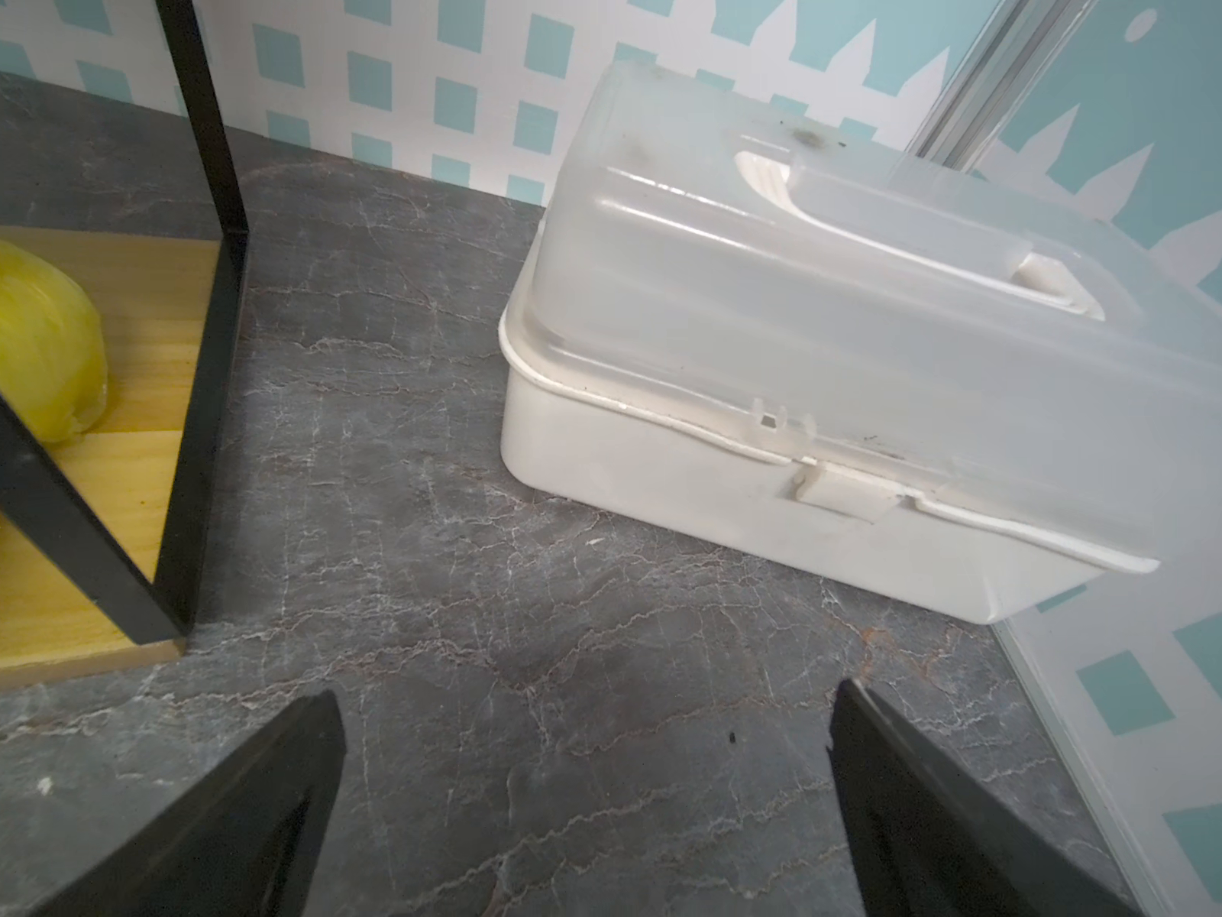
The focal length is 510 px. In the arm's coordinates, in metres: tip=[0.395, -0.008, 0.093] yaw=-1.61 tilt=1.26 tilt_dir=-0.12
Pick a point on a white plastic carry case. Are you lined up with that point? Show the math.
White plastic carry case: at (809, 334)
Going straight down, the gripper lands at: (515, 830)
Gap right in the picture ≈ 0.062 m
Gap up in the picture ≈ 0.100 m
Picture right, in the arm's axes = (cos(yaw), sin(yaw)) = (cos(-1.61), sin(-1.61)) = (-0.039, -0.999)
Picture up, in the arm's axes = (-sin(yaw), cos(yaw)) = (0.999, -0.039)
Move = gap right × picture right + gap up × picture up = 0.062 × (-0.039, -0.999) + 0.100 × (0.999, -0.039) = (0.097, -0.066) m
Goal = tip + move = (0.395, -0.008) + (0.097, -0.066) = (0.492, -0.074) m
Distance to move = √(0.097² + (-0.066)²) = 0.117 m
Lined up (within 0.02 m)? 0.117 ≥ 0.02, so no
